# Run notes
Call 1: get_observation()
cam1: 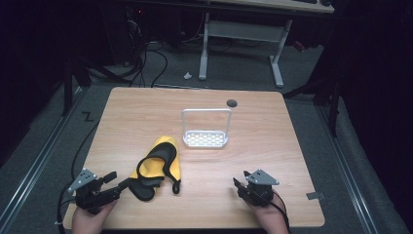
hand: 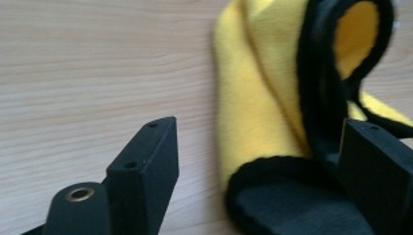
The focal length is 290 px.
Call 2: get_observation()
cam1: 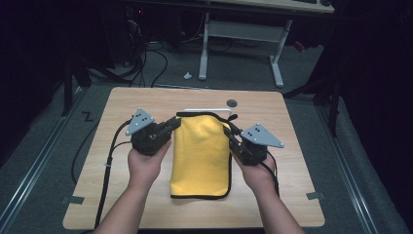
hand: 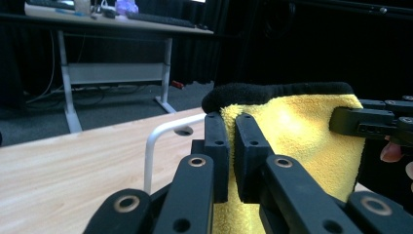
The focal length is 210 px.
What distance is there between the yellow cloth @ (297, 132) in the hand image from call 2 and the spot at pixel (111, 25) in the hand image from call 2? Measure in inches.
41.3 inches

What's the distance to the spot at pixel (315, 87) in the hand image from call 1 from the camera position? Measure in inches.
Estimated at 6.3 inches.

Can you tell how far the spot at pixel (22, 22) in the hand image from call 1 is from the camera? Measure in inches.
The depth is 8.4 inches.

